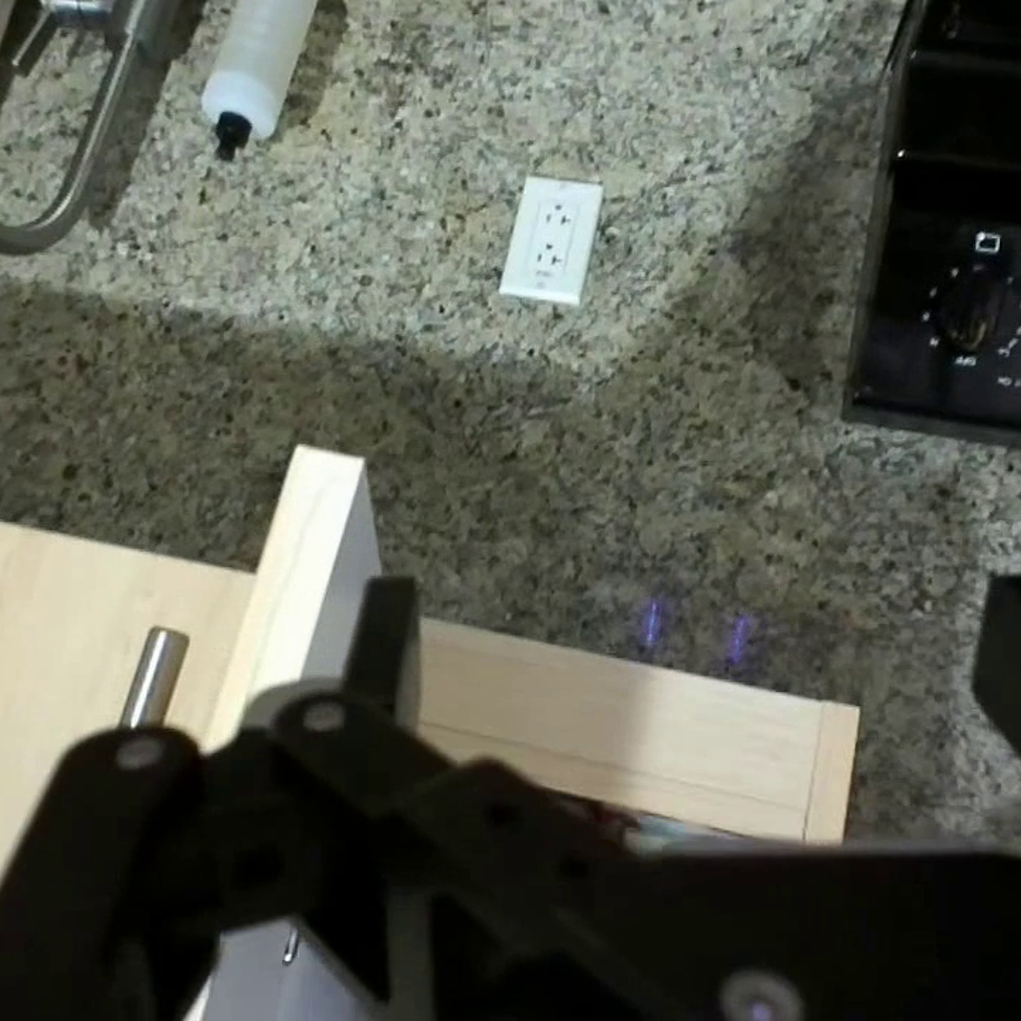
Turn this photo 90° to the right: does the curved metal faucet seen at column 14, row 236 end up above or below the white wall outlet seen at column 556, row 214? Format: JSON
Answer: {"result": "above"}
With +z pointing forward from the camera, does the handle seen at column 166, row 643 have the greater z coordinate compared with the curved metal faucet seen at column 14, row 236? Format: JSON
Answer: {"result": "no"}
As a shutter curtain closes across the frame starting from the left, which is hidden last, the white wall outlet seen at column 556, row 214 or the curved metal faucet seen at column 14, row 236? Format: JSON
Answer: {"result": "the white wall outlet"}
